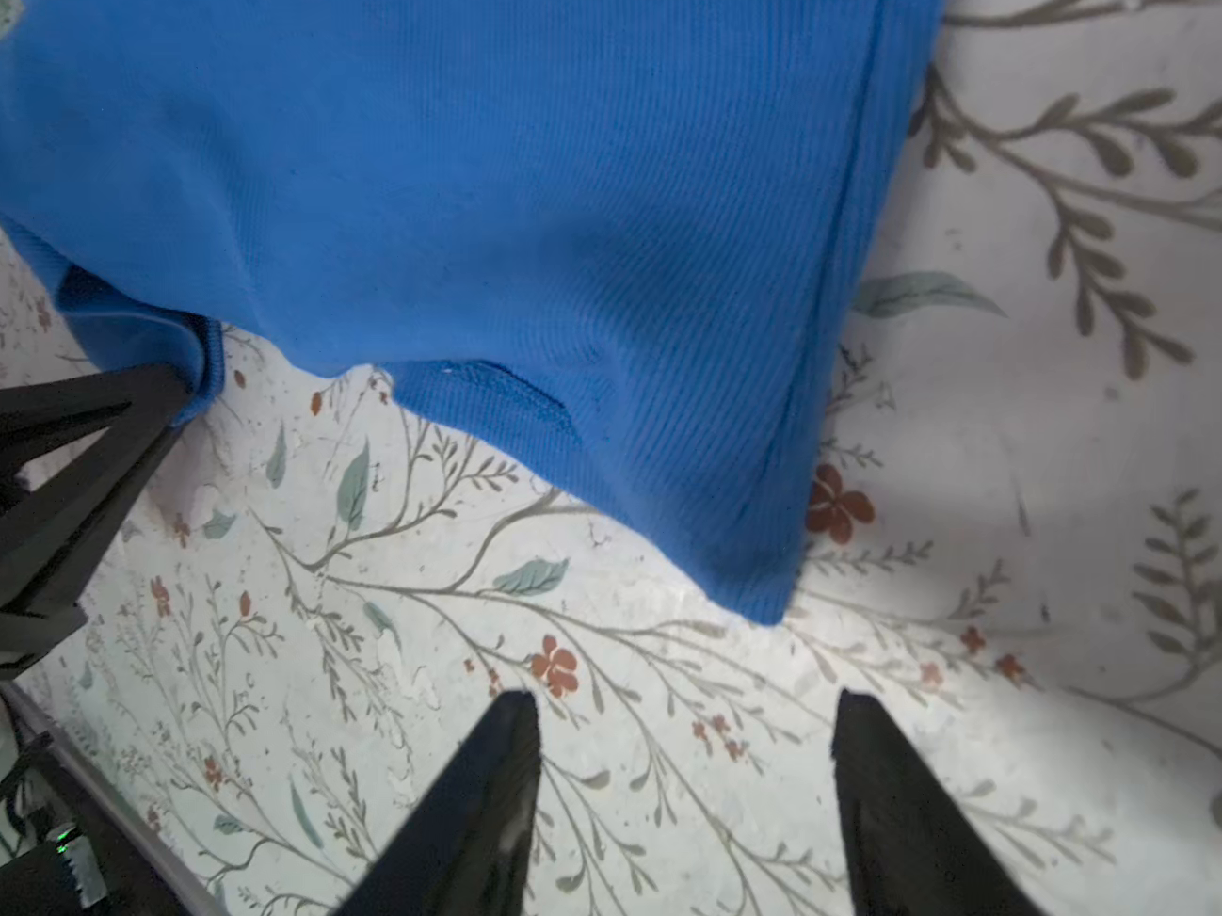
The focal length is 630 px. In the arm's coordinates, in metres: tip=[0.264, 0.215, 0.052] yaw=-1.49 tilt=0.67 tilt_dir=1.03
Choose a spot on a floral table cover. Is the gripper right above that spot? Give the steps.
Floral table cover: at (1197, 579)
Going straight down, the gripper lands at: (773, 634)
Error right in the picture ≈ 0.064 m
Error up in the picture ≈ 0.023 m
Picture right, in the arm's axes = (cos(yaw), sin(yaw)) = (cos(-1.49), sin(-1.49)) = (0.081, -0.997)
Picture up, in the arm's axes = (-sin(yaw), cos(yaw)) = (0.997, 0.081)
Move = error right × picture right + error up × picture up = 0.064 × (0.081, -0.997) + 0.023 × (0.997, 0.081) = (0.028, -0.062) m
Target = tip + move = (0.264, 0.215) + (0.028, -0.062) = (0.292, 0.153) m
Distance to move = √(0.028² + (-0.062)²) = 0.068 m
Lined up (within 0.02 m)? 0.068 ≥ 0.02, so no
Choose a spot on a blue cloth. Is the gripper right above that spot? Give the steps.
Blue cloth: at (451, 100)
Going straight down, the gripper lands at: (773, 634)
Error right in the picture ≈ -0.065 m
Error up in the picture ≈ 0.100 m
Picture right, in the arm's axes = (cos(yaw), sin(yaw)) = (cos(-1.49), sin(-1.49)) = (0.081, -0.997)
Picture up, in the arm's axes = (-sin(yaw), cos(yaw)) = (0.997, 0.081)
Move = error right × picture right + error up × picture up = -0.065 × (0.081, -0.997) + 0.100 × (0.997, 0.081) = (0.094, 0.073) m
Target = tip + move = (0.264, 0.215) + (0.094, 0.073) = (0.358, 0.288) m
Distance to move = √(0.094² + 0.073²) = 0.119 m
Lined up (within 0.02 m)? 0.119 ≥ 0.02, so no
